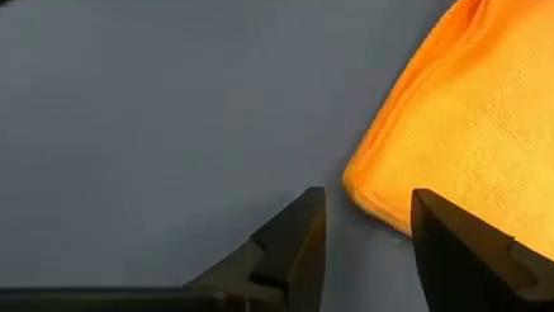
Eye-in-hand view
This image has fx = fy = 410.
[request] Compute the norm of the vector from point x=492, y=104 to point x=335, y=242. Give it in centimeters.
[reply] 8.8 centimeters
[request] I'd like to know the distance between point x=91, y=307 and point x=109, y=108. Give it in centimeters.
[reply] 8.4 centimeters
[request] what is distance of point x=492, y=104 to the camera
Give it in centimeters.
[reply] 15.3 centimeters
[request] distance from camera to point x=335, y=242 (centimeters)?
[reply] 12.2 centimeters
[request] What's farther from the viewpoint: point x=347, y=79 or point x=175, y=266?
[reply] point x=347, y=79
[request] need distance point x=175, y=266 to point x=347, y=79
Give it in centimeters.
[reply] 8.1 centimeters
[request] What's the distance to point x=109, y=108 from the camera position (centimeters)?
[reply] 11.1 centimeters
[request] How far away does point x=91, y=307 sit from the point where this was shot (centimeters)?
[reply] 3.6 centimeters
